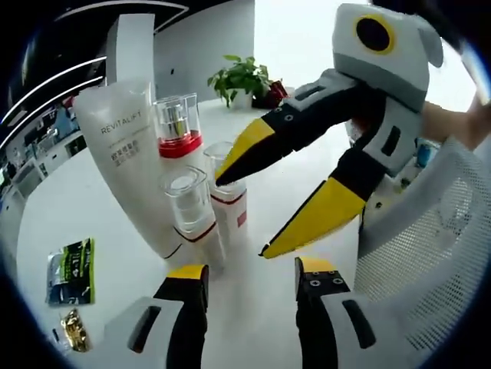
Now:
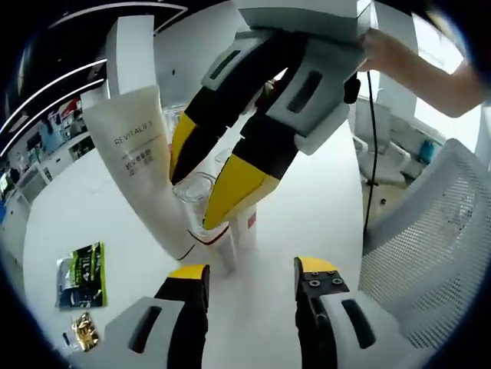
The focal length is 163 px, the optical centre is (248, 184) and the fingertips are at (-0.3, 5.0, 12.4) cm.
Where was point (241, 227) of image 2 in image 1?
[230, 225]
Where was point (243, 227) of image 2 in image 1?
[233, 225]
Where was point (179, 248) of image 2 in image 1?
[166, 246]
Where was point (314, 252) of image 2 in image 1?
[309, 252]
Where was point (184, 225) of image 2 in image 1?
[170, 221]
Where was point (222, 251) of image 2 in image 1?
[210, 249]
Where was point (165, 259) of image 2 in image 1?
[152, 257]
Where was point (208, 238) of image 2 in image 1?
[193, 235]
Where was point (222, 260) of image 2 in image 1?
[210, 258]
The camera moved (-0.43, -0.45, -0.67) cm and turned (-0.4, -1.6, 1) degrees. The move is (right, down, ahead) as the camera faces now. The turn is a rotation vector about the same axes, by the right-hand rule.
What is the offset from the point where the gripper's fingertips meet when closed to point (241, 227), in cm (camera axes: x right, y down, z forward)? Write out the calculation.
In image 1: (230, 225)
Lens distortion: small
Corrected for the turn = (230, 225) rotated by (0.4, 1.6, -1) degrees = (235, 224)
Parallax in x = 235 - 241 = -6 px, too small to triangulate
Estimated depth: about 16.0 cm
Right of the camera = (x - centre x) * depth / focal length = (241 - 248) * 16.0 / 163 = -0.7 cm
Down from the camera = (y - centre y) * depth / focal length = (227 - 184) * 16.0 / 163 = 4.2 cm
From the fingertips = (right, down, depth) - fingertips = (-0.7, 4.2, 16.0) - (-0.3, 5.0, 12.4) = (-0.4, -0.8, 3.6) cm
Between the fingers? no
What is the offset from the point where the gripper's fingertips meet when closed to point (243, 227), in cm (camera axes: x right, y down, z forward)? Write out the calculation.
In image 1: (233, 225)
Lens distortion: small
Corrected for the turn = (233, 225) rotated by (0.4, 1.6, -1) degrees = (238, 224)
Parallax in x = 238 - 243 = -5 px, too small to triangulate
Estimated depth: about 16.2 cm
Right of the camera = (x - centre x) * depth / focal length = (243 - 248) * 16.2 / 163 = -0.5 cm
Down from the camera = (y - centre y) * depth / focal length = (227 - 184) * 16.2 / 163 = 4.3 cm
From the fingertips = (right, down, depth) - fingertips = (-0.5, 4.3, 16.2) - (-0.3, 5.0, 12.4) = (-0.2, -0.7, 3.8) cm
Between the fingers? no
